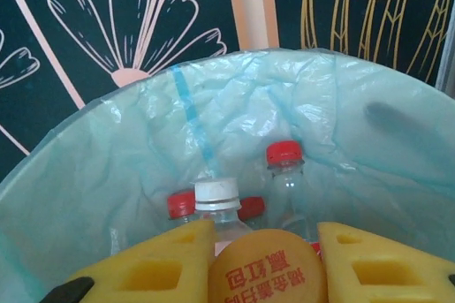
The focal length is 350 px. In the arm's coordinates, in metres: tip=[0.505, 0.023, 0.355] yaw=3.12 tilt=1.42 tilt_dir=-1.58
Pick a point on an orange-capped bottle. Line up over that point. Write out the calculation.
Orange-capped bottle: pixel (264, 284)
Going straight down, the gripper lands at: (267, 240)
Gap right in the image: about 0.000 m
Gap up in the image: about -0.017 m
Image right, in the arm's axes = (cos(yaw), sin(yaw)) = (cos(3.12), sin(3.12)) = (-1.000, 0.022)
Image up, in the arm's axes = (-sin(yaw), cos(yaw)) = (-0.022, -1.000)
Move = gap right * image right + gap up * image up = 0.000 * (-1.000, 0.022) + (-0.017) * (-0.022, -1.000) = (0.000, 0.017) m
Goal = tip + move = (0.505, 0.023) + (0.000, 0.017) = (0.505, 0.040) m
Length of the move = sqrt(0.000^2 + 0.017^2) = 0.017 m
Lined up before moving (within 0.02 m)? 0.017 < 0.02, so yes
